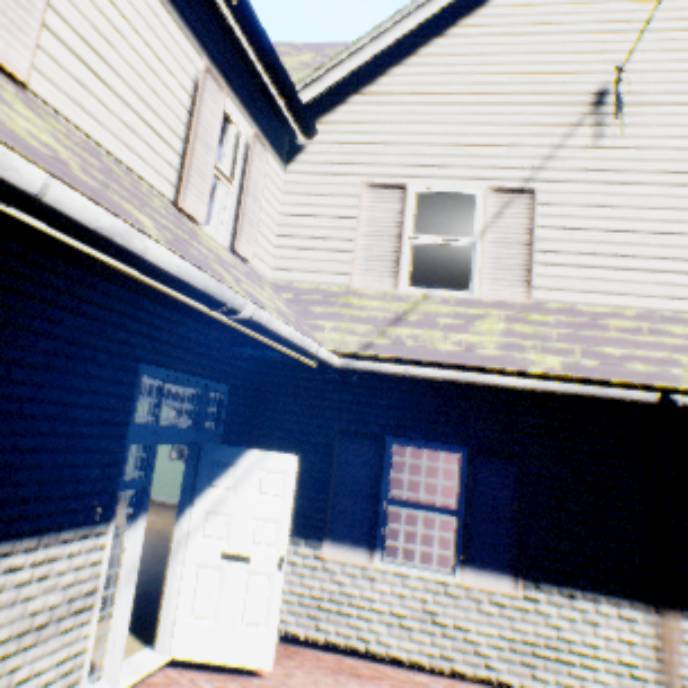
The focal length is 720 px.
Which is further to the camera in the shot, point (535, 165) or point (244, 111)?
point (535, 165)

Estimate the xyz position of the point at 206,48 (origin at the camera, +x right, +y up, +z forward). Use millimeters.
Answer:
(-1504, 3230, 7344)

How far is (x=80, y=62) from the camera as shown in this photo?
5.11 metres

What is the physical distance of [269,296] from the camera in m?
7.91

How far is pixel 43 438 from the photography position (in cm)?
538

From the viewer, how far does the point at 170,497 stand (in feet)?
68.1

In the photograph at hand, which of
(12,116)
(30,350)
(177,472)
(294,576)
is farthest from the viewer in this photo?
(177,472)

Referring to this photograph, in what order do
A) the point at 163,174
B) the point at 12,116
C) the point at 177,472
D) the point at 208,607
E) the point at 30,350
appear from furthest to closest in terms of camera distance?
the point at 177,472, the point at 208,607, the point at 163,174, the point at 30,350, the point at 12,116

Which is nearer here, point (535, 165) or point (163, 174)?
point (163, 174)

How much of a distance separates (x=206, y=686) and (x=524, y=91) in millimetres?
8405

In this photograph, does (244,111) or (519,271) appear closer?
(244,111)

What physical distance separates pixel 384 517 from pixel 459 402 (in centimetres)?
175

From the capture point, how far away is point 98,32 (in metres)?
5.29

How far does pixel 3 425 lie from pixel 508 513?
21.3ft

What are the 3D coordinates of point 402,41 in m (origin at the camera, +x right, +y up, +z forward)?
(0.89, 4.66, 10.59)

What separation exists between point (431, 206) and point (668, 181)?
4.47m

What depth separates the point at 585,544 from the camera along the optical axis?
9.37m

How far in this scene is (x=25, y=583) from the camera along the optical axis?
17.8 feet

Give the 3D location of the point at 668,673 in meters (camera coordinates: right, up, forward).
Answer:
(3.49, -3.49, 9.08)

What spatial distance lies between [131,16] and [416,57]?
228 inches

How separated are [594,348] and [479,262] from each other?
6.32ft

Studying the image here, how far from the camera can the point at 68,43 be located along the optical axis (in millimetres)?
4935

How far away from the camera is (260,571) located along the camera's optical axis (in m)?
8.41
